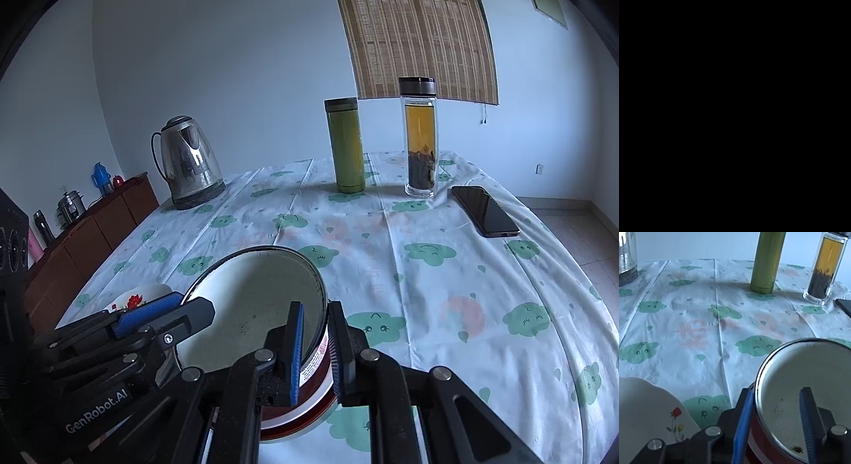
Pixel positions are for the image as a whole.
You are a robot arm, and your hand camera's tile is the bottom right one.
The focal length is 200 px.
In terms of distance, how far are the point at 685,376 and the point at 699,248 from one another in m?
1.585

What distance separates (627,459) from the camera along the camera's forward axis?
0.482 feet

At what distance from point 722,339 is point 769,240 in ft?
0.809

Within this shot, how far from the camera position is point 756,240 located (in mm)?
1551

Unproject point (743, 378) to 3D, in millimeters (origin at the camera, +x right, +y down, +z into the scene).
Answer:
(10, 39, 247)

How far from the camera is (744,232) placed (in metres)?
1.488

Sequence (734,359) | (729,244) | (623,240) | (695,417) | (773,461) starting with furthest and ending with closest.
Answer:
(729,244)
(623,240)
(734,359)
(695,417)
(773,461)

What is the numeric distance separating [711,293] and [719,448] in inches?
15.21

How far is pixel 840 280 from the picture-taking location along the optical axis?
6.193 feet

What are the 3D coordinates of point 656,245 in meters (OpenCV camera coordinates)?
(-0.722, -0.856, 1.445)

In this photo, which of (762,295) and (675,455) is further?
(762,295)

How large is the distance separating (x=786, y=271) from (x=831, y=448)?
0.639 meters

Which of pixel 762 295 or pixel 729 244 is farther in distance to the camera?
pixel 729 244

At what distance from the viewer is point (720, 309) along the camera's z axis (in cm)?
36.8

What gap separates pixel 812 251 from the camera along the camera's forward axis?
5.431 feet

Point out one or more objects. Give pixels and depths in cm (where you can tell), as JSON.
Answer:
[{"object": "bowl", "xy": [820, 407]}, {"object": "bench", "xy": [680, 330], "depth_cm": 31.2}]

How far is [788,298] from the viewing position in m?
0.444

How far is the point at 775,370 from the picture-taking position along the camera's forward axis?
0.148 metres
